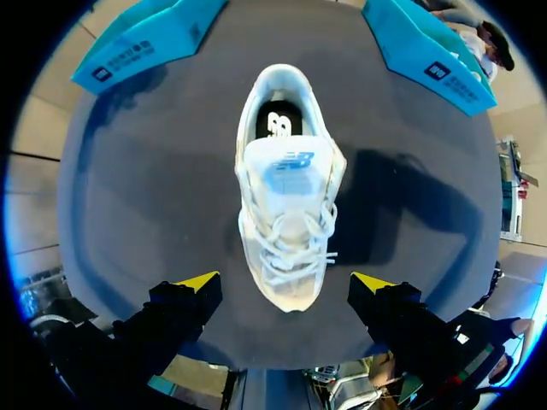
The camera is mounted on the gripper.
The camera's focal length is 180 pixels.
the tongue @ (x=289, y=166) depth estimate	0.12 metres.
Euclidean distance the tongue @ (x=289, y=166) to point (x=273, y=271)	0.11 metres.
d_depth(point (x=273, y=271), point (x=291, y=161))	0.05 metres.
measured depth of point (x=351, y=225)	0.26 metres.
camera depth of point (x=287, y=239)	0.15 metres.
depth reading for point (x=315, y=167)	0.13 metres.
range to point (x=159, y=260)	0.24 metres.
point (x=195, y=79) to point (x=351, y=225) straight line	0.37 metres.
